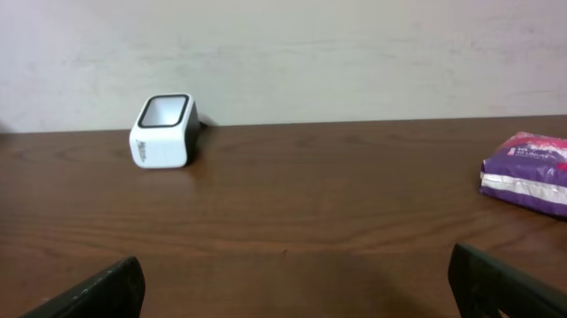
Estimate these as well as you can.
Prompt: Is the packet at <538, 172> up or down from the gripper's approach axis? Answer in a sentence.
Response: For pointing at the packet at <538, 172>, the required vertical shift in the tool frame is down.

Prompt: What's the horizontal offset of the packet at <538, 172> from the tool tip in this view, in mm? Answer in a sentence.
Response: With respect to the gripper tips, the lateral displacement of the packet at <538, 172> is 277 mm right.

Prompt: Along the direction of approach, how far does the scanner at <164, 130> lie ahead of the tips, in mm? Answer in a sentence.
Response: To be level with the scanner at <164, 130>, the gripper must still advance 357 mm.

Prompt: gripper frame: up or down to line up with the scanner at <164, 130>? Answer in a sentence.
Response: To aim directly at the scanner at <164, 130>, the end effector must shift, in its own frame, down.

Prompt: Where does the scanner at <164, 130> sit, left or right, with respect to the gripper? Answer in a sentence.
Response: Aligning the TCP with the scanner at <164, 130> requires a shift to the left.

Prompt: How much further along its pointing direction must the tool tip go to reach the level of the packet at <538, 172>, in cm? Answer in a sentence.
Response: Along where the gripper points, the separation between its tips and the packet at <538, 172> is 23.2 cm.

